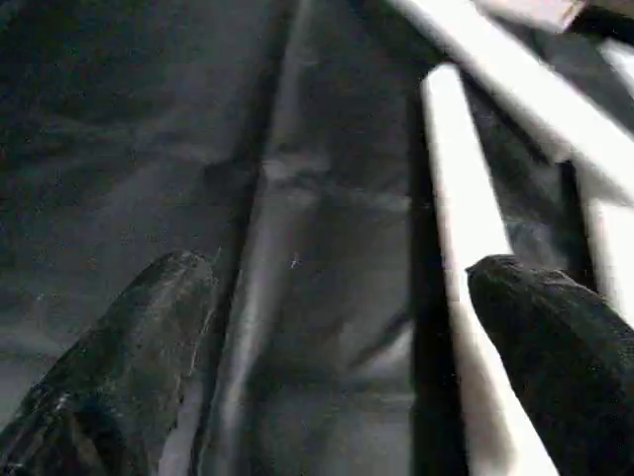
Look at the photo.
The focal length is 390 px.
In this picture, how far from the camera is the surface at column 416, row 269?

0.213 m.

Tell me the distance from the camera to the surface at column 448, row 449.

0.163 m.

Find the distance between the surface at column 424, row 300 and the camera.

0.202 m.

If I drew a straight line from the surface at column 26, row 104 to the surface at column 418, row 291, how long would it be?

0.232 m.

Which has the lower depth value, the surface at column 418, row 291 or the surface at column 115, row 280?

The surface at column 115, row 280.

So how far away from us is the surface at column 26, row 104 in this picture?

0.212 m.

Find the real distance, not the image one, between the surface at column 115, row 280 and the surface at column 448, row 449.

0.157 m.

